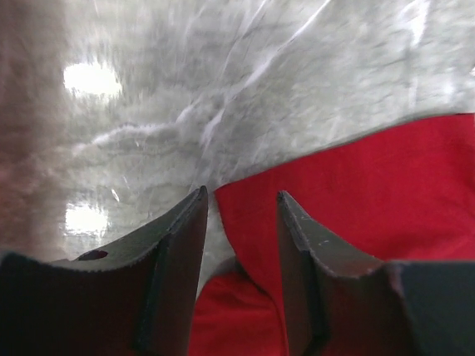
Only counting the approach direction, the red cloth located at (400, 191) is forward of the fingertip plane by 4.1 cm.
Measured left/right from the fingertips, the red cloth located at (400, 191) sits 10.4 cm to the right.
